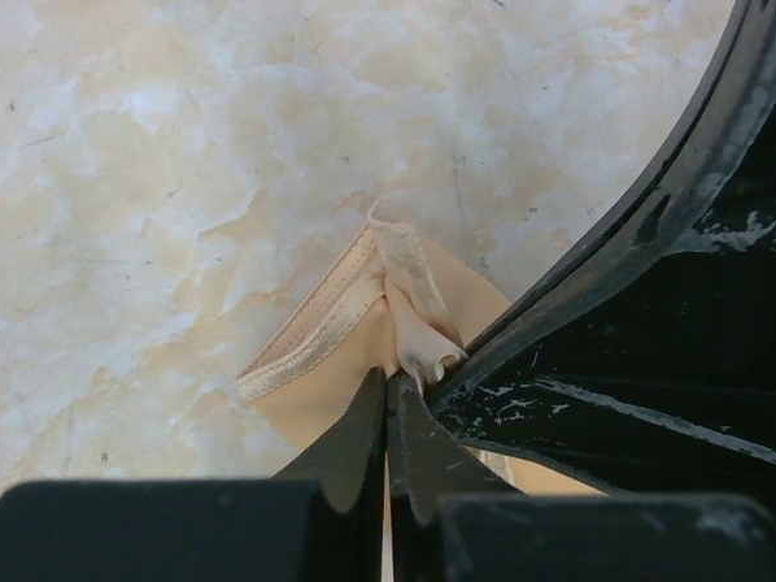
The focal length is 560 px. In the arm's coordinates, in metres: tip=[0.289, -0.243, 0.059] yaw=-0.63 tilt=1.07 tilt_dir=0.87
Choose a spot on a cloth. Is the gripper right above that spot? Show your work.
Cloth: pixel (401, 304)
Spot straight below the gripper: (374, 392)
Error right in the picture ≈ 0.003 m
Error up in the picture ≈ 0.021 m
Picture right, in the arm's axes = (cos(yaw), sin(yaw)) = (cos(-0.63), sin(-0.63)) = (0.808, -0.589)
Picture up, in the arm's axes = (-sin(yaw), cos(yaw)) = (0.589, 0.808)
Move = error right · picture right + error up · picture up = 0.003 · (0.808, -0.589) + 0.021 · (0.589, 0.808) = (0.015, 0.015) m
Goal = tip + move = (0.289, -0.243) + (0.015, 0.015) = (0.304, -0.228) m
Length of the move = √(0.015² + 0.015²) = 0.021 m
Lined up (within 0.02 m)? 0.021 ≥ 0.02, so no
